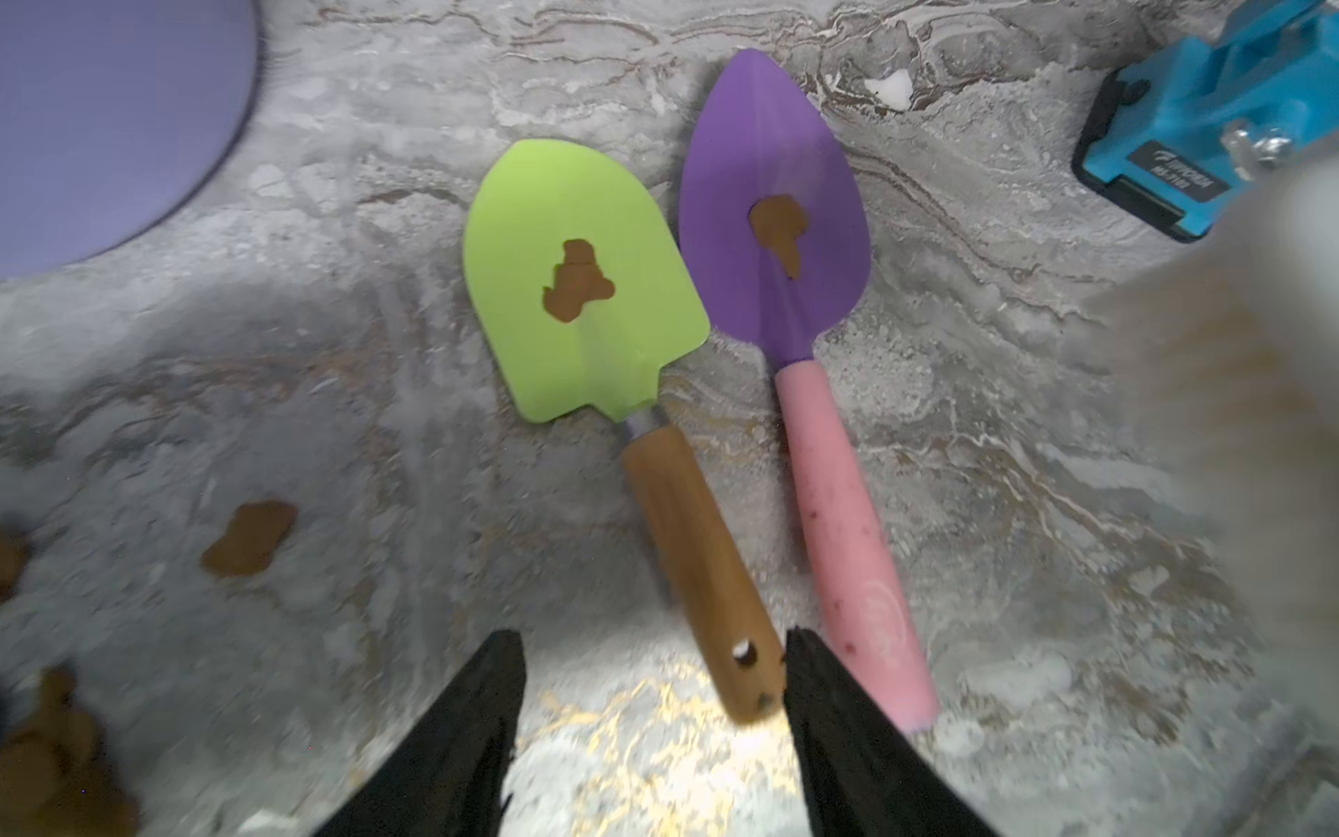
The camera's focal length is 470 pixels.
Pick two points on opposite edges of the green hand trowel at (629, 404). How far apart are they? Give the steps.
Actual size ≈ 19.4 cm
Opposite edges: (516, 143), (765, 715)
Apparent size = √((765 - 516)² + (715 - 143)²) = 624 px
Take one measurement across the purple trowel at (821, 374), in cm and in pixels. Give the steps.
Actual size ≈ 20.6 cm
Opposite edges: (721, 74), (935, 716)
Apparent size = √((935 - 721)² + (716 - 74)²) = 677 px
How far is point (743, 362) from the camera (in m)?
0.176
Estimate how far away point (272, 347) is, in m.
0.163
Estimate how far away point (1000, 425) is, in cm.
18.0
